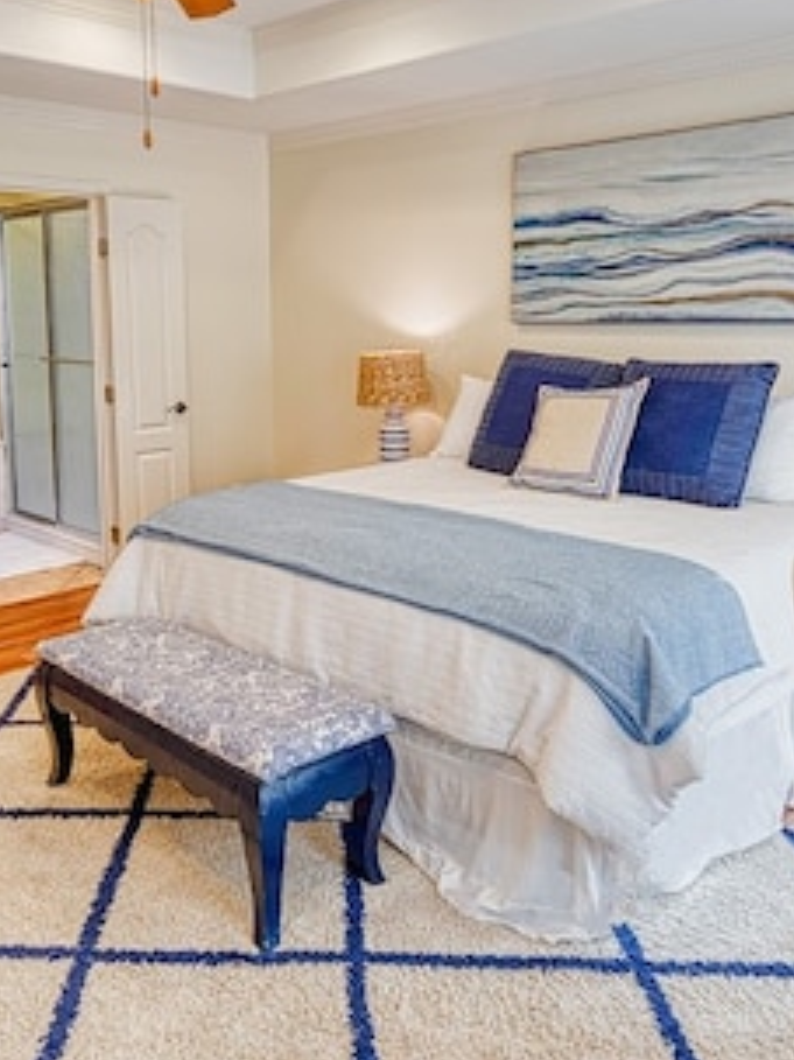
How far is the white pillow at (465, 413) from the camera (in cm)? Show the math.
Edges: (479, 376), (449, 459)
True span ~ 38.0 cm
Span in pixels = sqrt((479 - 449)**2 + (459 - 376)**2) = 88 px
Focal length ~ 990 px
Depth = focal length * true span / span in pixels = 990 * 38.0 / 88 = 427.5 cm
